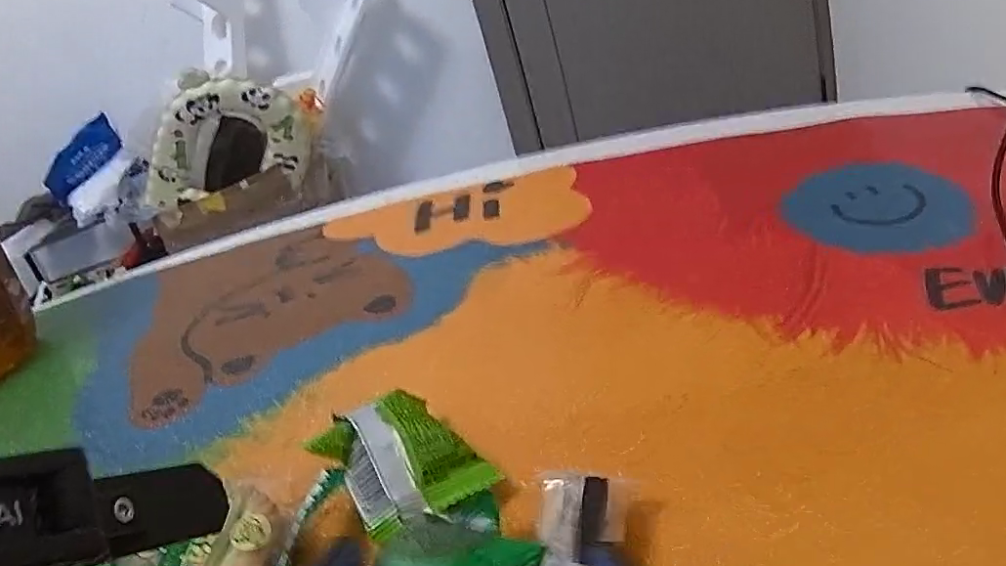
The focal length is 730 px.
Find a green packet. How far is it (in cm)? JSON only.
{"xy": [401, 457], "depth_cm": 21.2}
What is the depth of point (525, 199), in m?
0.38
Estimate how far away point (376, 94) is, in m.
1.75
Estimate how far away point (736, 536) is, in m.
0.19
